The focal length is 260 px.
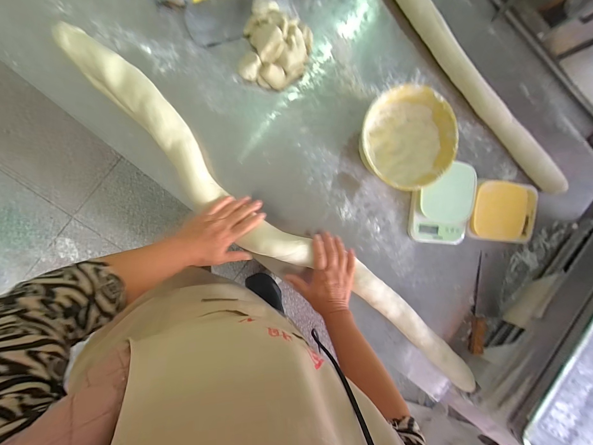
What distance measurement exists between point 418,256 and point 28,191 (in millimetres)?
1608

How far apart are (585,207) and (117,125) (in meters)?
1.197

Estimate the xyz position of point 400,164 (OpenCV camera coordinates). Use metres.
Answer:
(0.233, -0.130, 0.572)

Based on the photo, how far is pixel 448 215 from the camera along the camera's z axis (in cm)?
62.7

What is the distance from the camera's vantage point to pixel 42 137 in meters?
1.146

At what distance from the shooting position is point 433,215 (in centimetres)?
63.3

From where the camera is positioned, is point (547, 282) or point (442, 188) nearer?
point (442, 188)

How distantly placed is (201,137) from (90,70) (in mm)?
212

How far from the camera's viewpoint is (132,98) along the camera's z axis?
0.468 m

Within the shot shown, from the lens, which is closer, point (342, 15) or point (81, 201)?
point (342, 15)

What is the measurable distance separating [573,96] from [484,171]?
6.244ft

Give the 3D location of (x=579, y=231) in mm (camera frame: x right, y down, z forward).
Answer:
(815, 26, 735)

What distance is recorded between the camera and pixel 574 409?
59.2 centimetres

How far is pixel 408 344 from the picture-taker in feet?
2.154

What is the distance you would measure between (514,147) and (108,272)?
91.3cm

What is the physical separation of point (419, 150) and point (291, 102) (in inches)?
12.04

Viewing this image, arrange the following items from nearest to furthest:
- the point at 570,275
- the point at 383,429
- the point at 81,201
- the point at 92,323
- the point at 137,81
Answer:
1. the point at 383,429
2. the point at 92,323
3. the point at 137,81
4. the point at 570,275
5. the point at 81,201

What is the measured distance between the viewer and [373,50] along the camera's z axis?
0.596 m

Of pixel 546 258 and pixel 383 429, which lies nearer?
pixel 383 429

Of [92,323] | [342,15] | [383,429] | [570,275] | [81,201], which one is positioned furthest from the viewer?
[81,201]

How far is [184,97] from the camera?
525 mm

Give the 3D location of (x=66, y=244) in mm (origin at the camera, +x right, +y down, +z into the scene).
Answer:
(-1067, 103, 1185)

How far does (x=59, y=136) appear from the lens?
1152mm
